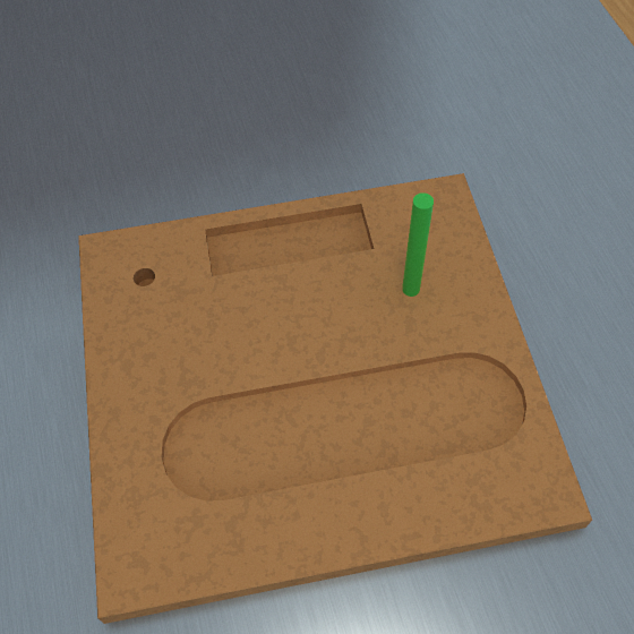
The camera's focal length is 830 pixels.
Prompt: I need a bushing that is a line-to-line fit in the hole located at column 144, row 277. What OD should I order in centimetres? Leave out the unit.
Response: 1

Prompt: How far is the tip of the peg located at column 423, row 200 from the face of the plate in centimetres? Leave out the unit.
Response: 6

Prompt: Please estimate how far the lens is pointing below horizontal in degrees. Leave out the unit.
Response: 59

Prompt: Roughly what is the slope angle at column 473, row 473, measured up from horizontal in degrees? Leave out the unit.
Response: 0

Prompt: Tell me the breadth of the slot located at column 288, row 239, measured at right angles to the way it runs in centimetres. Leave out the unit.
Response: 3

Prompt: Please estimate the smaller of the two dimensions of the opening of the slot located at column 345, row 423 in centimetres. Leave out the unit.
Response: 4

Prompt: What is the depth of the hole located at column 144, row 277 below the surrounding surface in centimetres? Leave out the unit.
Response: 1

